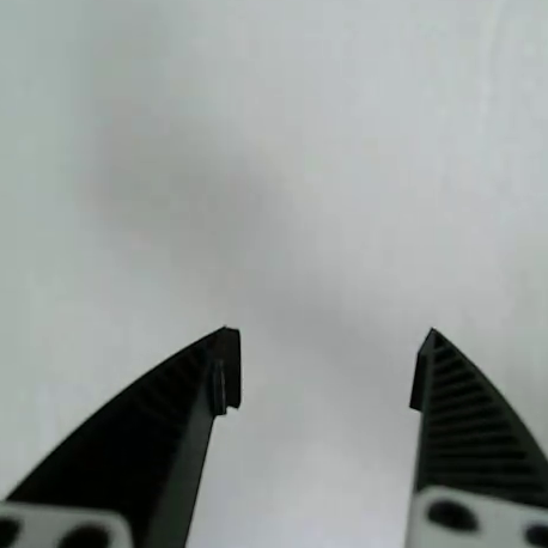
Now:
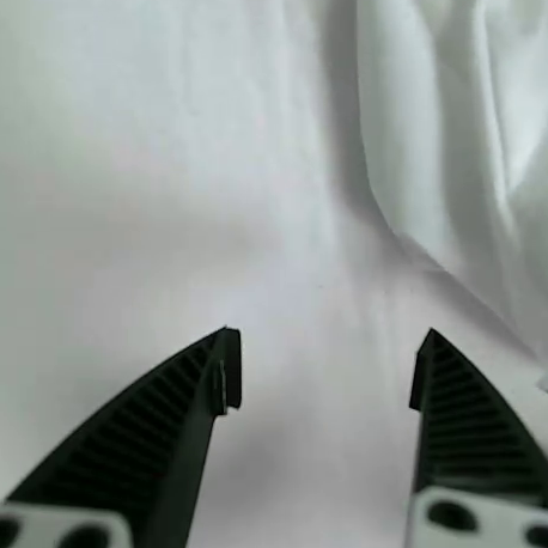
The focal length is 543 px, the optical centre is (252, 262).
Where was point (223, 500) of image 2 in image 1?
[405, 448]
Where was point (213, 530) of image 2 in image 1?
[387, 474]
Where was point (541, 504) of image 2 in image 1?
on the gripper
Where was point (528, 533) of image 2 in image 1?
on the gripper
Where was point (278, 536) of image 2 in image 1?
hidden
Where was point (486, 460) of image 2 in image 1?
on the gripper
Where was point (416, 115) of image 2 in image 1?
out of view
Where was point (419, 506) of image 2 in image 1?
on the gripper
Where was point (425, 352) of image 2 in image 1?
on the gripper
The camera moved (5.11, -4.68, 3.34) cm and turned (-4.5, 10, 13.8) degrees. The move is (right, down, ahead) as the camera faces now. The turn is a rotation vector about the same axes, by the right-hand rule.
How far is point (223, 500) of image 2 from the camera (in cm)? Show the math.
Match in image 1: (405, 448)
Lens distortion: small
With the camera's turn undone = (405, 448) rotated by (4.5, -10, -13.8) degrees = (338, 368)
Parallax in y = 368 − 500 = -132 px
Pixels from centre = 368 − 262 = 106 px
Depth = (focal length × move down − pixels from centre × move ahead) / parallax = (543 × (-4.68) − 106 × 3.34) / (-132) = (-2541.24 − 354.04) / (-132) = -2895.28 / (-132) = 21.9 cm
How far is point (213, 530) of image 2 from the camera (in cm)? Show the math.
Match in image 1: (387, 474)
Lens distortion: small
With the camera's turn undone = (387, 474) rotated by (4.5, -10, -13.8) degrees = (327, 396)
Parallax in y = 396 − 530 = -134 px
Pixels from centre = 396 − 262 = 134 px
Depth = (focal length × move down − pixels from centre × move ahead) / parallax = (543 × (-4.68) − 134 × 3.34) / (-134) = (-2541.24 − 447.56) / (-134) = -2988.8 / (-134) = 22.3 cm
